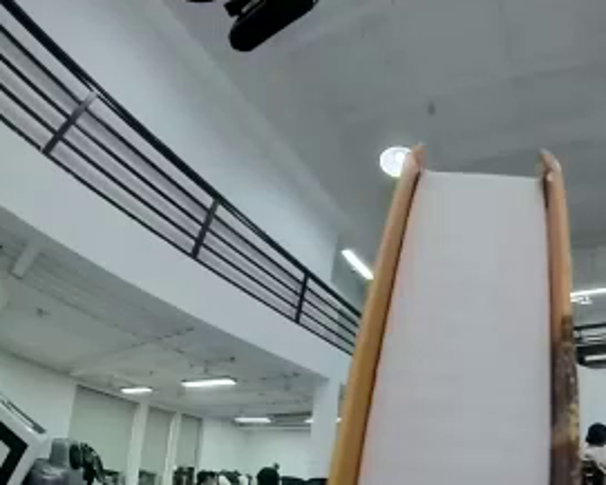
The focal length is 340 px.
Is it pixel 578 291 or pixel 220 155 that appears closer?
pixel 220 155

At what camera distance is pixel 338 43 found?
4.431 meters

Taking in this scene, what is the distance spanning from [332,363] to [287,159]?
286.7 cm

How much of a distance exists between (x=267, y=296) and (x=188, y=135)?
1.984 meters

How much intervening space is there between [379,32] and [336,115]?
135.0cm

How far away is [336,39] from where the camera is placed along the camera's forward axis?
4387 mm

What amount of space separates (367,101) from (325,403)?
416.9cm

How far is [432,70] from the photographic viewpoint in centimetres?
433.8

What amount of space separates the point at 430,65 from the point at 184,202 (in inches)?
133.00

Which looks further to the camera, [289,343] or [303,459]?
[303,459]

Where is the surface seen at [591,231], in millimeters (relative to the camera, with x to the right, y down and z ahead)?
(5577, -581, 5253)

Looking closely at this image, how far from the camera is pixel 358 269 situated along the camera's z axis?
7.449 meters

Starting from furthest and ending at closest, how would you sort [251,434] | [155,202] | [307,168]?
[251,434], [307,168], [155,202]

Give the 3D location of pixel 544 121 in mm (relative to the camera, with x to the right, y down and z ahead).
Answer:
(3315, -2043, 4246)

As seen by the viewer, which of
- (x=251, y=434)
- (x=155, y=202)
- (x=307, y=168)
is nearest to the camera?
(x=155, y=202)

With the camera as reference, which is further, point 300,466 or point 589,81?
point 300,466

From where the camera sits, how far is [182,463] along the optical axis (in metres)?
7.551

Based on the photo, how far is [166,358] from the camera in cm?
494.5

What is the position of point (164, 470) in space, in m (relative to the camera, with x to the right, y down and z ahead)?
(-3.631, 4.841, 7.178)

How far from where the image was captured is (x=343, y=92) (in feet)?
16.197

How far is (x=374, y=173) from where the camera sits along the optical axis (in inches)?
234.58

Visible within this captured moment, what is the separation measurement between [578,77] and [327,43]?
330.8 cm

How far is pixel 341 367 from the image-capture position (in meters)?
4.373
